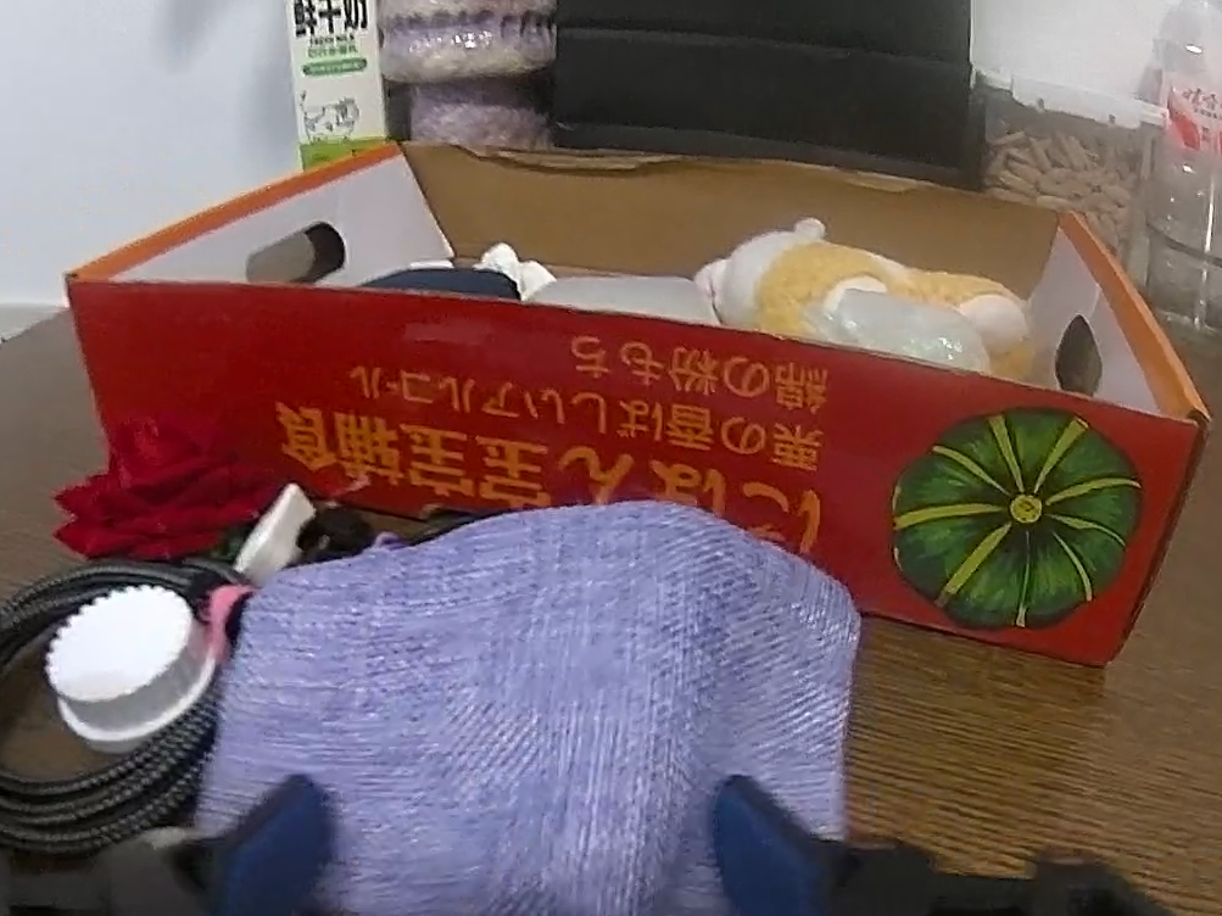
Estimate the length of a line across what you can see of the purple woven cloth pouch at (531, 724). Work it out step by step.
Actual span ≈ 12.3 cm
Edge pixels: (226, 685), (841, 764)
Span in the image = √((841 − 226)² + (764 − 685)²) = 620 px
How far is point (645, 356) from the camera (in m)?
0.198
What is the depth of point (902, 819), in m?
0.167
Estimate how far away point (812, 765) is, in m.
0.163
